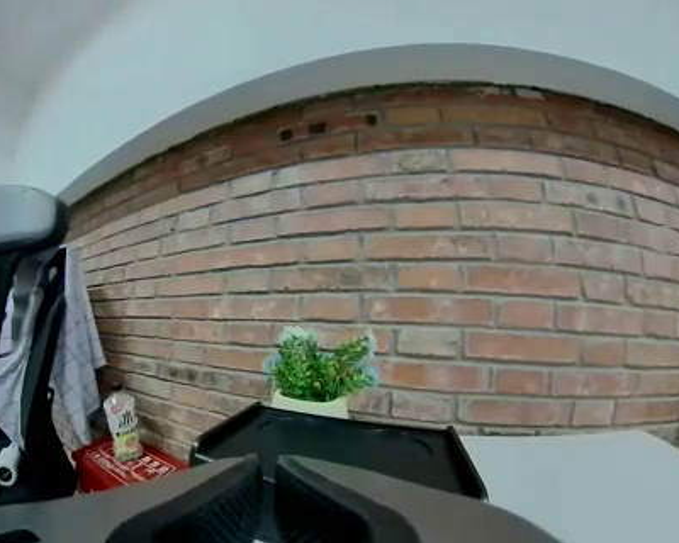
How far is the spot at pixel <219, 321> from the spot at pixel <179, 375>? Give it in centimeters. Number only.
21

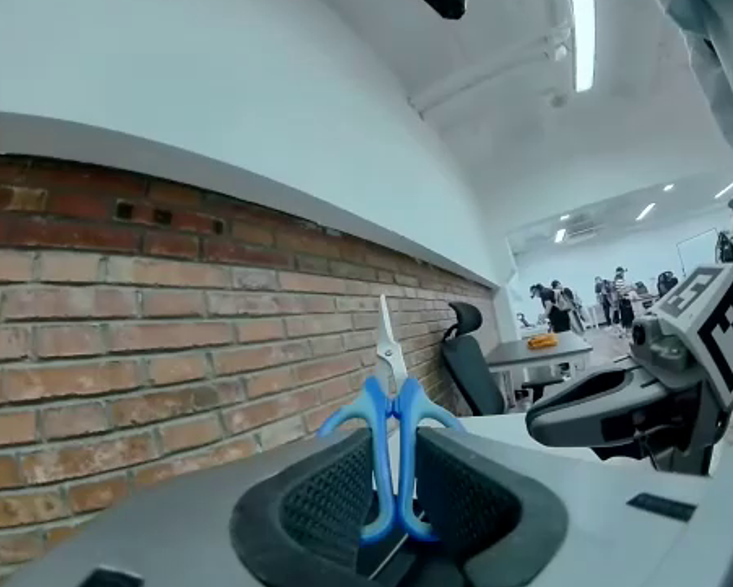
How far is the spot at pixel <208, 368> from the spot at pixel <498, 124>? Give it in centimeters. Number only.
323

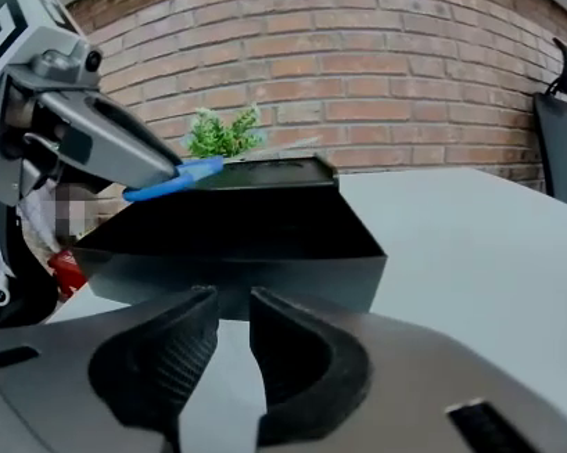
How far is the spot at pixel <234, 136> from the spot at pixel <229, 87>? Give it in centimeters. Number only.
17

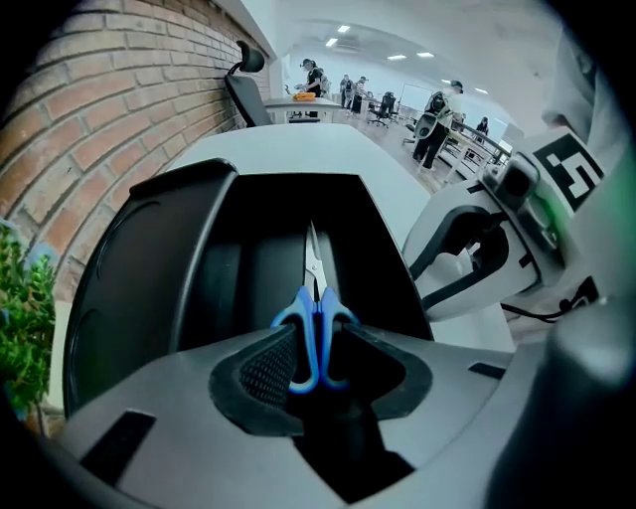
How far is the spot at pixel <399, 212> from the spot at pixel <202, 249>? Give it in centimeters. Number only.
25

